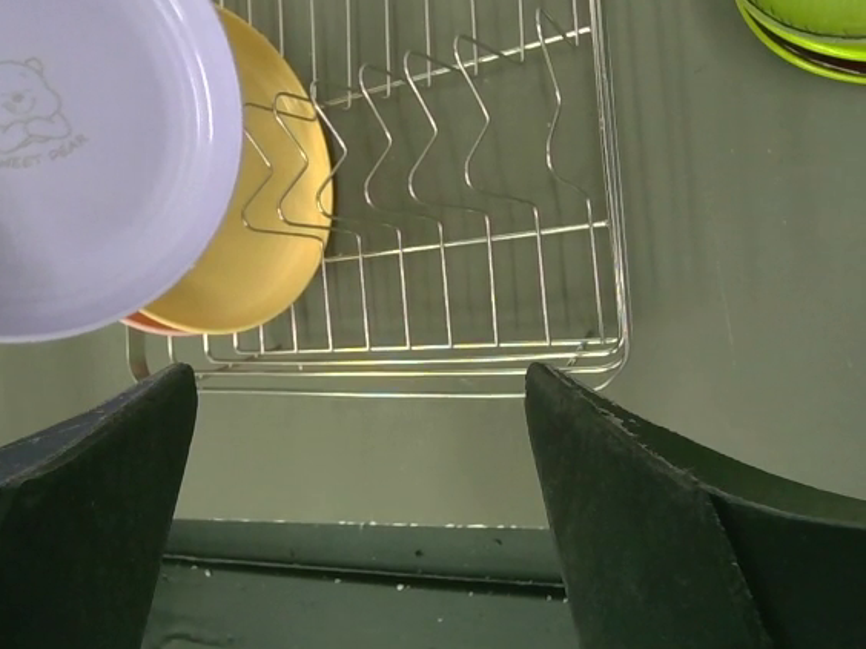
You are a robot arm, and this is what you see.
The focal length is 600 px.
Of the rack near x=444, y=42 and the lavender plate near x=62, y=161, which is farther away from the fingertips on the gripper?

The rack

Of the orange-tan plate near x=257, y=266 and the bear emblem, which would the gripper's fingertips have to travel a shorter distance to reach?

The bear emblem

